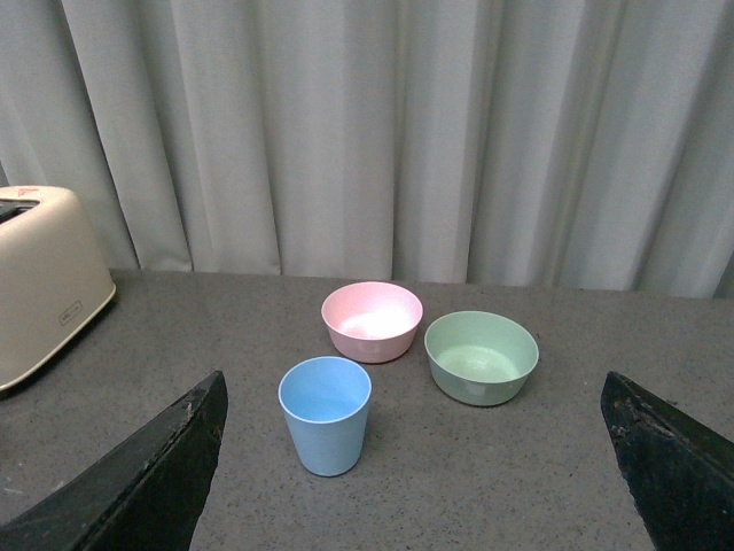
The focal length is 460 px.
The point at (336, 282) lies at roughly 68.2 centimeters from the camera.
The distance from the camera to the point at (677, 520) is 7.9 centimeters.
The Euclidean distance from the point at (120, 207) to the point at (116, 435) measures 35.6 centimeters.
